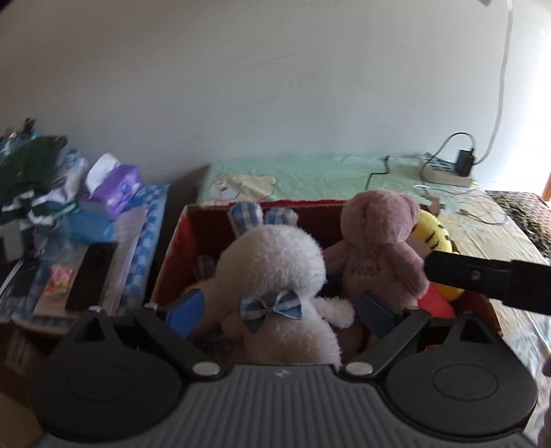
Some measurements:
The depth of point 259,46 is 48 cm.
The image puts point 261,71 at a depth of 52 cm.
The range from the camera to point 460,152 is 53 cm.
